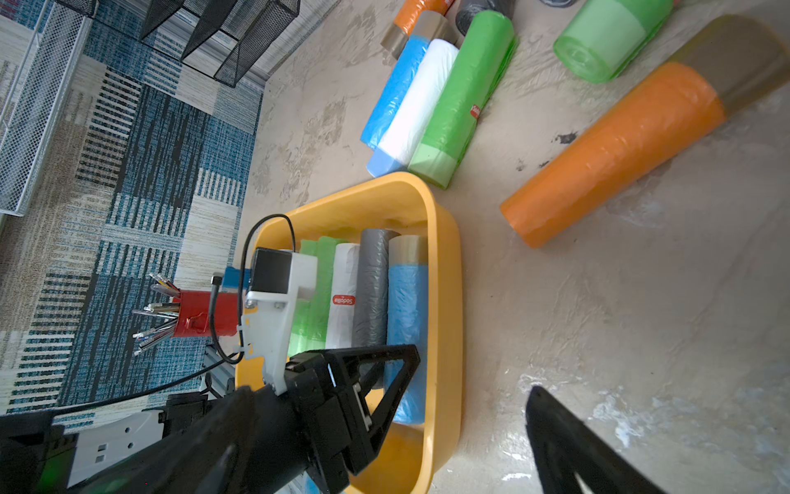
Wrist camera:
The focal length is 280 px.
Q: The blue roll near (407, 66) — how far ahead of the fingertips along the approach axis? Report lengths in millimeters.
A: approximately 307 millimeters
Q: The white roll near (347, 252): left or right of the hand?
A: left
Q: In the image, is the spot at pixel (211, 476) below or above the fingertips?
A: below
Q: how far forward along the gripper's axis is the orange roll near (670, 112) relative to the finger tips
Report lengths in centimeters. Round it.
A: approximately 11 centimeters
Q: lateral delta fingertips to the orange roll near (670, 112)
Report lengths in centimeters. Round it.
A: right by 16 centimeters
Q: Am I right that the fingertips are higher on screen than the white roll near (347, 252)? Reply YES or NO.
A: NO
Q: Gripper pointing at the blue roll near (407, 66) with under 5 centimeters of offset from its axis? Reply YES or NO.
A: NO
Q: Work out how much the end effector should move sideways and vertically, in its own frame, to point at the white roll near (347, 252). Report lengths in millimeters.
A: left by 52 millimeters, then down by 64 millimeters
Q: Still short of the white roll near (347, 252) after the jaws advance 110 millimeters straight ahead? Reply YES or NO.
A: YES
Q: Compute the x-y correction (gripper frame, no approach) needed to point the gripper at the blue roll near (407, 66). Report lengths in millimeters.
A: right by 17 millimeters, then up by 118 millimeters
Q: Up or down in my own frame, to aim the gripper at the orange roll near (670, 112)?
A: up
